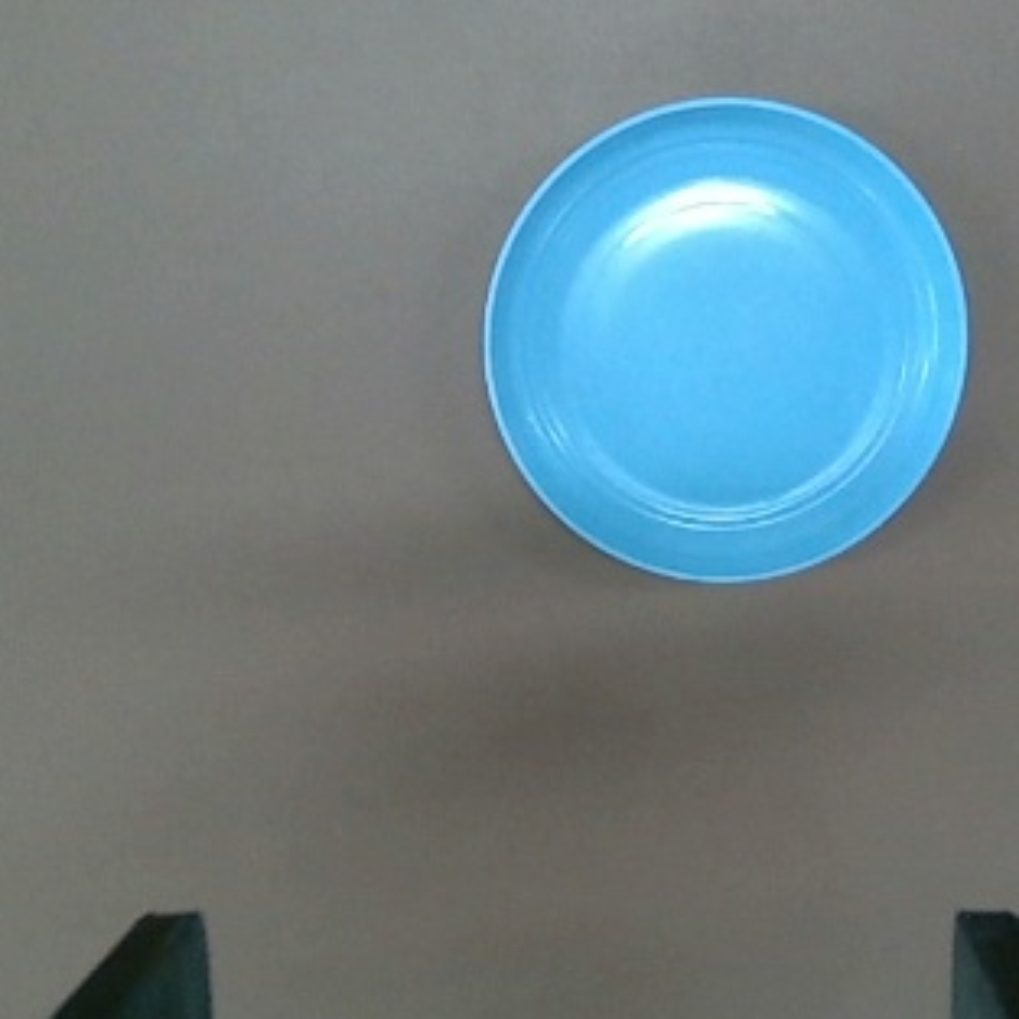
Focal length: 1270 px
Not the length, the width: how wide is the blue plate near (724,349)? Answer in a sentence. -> The real-world width of the blue plate near (724,349) is close to 7.7 inches.
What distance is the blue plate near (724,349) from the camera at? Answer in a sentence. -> From where the picture was taken, the blue plate near (724,349) is about 21.0 inches away.
